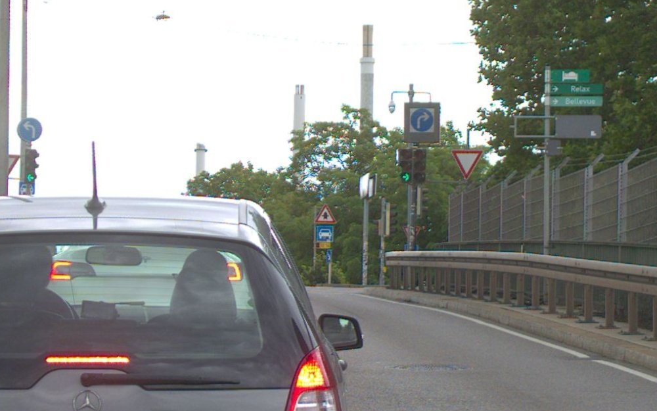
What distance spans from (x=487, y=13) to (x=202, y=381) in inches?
1530

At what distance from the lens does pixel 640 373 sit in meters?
21.7

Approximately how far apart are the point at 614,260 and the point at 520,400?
13490 millimetres

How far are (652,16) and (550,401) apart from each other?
20.5 metres

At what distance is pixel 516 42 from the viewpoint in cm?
4334

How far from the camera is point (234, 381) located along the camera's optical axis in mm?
6778

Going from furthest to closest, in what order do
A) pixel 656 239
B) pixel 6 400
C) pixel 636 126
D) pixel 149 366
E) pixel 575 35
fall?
pixel 575 35 → pixel 636 126 → pixel 656 239 → pixel 149 366 → pixel 6 400

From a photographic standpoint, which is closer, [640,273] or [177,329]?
[177,329]

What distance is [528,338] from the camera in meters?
27.7

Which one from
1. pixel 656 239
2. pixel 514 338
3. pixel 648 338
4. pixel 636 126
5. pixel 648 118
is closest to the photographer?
pixel 648 338

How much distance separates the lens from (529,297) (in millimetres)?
35482

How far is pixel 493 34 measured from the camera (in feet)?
149

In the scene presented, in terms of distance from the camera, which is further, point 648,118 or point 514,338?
point 648,118

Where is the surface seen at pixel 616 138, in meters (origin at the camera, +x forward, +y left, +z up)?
(34.72, -4.42, 1.02)

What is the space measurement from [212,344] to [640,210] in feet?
80.0

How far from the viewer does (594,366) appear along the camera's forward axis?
22601 millimetres

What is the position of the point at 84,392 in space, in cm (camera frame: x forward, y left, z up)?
(676, 74, -56)

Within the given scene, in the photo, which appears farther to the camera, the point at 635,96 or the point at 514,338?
the point at 635,96

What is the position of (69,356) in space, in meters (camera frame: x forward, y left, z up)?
(6.80, 0.78, -0.46)

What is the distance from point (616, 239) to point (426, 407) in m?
15.5

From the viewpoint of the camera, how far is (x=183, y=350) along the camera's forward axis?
7.03m

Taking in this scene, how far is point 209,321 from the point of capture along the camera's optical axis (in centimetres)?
776

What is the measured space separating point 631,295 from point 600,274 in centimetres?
145
